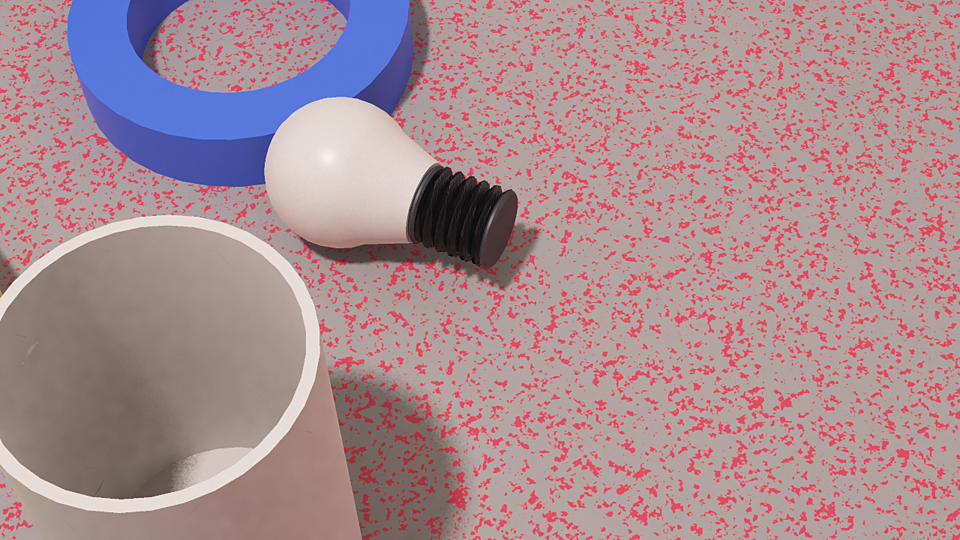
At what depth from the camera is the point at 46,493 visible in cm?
30.5

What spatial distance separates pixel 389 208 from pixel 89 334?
111mm

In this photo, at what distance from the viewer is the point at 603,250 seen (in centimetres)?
47.4

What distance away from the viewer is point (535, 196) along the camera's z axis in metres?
0.49

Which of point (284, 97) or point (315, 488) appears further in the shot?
point (284, 97)

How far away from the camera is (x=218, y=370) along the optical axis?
396mm

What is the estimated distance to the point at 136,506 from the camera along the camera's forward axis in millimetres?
302

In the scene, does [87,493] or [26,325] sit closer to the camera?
[26,325]

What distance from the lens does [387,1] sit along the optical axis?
0.51 meters

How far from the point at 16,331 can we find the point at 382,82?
7.35 inches

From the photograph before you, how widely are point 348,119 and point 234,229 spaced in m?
0.11

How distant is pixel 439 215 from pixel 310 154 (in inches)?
1.67

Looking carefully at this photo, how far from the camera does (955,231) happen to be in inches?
18.70

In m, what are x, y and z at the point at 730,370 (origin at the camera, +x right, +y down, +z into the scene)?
(0.075, 0.030, 0.447)

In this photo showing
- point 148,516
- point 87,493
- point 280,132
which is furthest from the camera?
point 280,132

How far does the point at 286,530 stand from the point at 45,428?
70mm

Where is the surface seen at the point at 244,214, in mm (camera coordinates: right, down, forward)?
(-77, -18, 485)

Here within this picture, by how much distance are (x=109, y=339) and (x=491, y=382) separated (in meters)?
0.12

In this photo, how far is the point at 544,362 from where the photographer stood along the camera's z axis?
1.477ft

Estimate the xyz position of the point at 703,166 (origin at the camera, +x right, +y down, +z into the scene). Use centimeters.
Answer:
(7.4, -3.4, 49.3)

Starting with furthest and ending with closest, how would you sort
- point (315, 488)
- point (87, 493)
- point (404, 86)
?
point (404, 86), point (87, 493), point (315, 488)

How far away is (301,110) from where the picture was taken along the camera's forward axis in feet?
1.49

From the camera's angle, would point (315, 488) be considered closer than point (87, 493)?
Yes
